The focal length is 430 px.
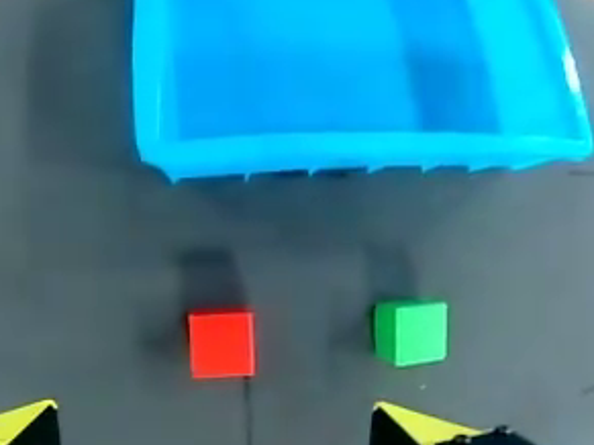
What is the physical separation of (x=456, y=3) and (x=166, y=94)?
22.1 centimetres

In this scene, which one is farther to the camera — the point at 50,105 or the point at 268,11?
the point at 268,11

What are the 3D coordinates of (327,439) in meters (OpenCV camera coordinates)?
(0.021, 0.120, 0.218)

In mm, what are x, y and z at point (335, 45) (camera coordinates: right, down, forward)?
(26, -105, 241)

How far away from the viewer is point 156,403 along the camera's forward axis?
20.3 cm

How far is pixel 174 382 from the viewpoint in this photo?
20.6 cm

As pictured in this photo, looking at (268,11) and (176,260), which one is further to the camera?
(268,11)

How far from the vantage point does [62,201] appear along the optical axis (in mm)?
205

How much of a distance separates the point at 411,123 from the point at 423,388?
0.153 metres

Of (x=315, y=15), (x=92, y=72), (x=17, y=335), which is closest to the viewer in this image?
(x=17, y=335)

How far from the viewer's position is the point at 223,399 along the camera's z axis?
0.690ft

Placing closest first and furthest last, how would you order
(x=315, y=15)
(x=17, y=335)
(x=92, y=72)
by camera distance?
(x=17, y=335) → (x=92, y=72) → (x=315, y=15)

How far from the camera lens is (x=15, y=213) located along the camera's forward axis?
19.9 centimetres

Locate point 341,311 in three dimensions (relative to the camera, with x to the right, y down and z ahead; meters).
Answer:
(0.025, 0.047, 0.228)

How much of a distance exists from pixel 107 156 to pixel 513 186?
0.815 feet

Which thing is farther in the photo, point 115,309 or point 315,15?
point 315,15

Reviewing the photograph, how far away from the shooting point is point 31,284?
197 millimetres

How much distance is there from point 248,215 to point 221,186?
0.021m

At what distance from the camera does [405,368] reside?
23.1cm

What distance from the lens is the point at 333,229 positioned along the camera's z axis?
0.231m

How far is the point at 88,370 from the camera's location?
198mm

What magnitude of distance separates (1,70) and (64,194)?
9.8cm
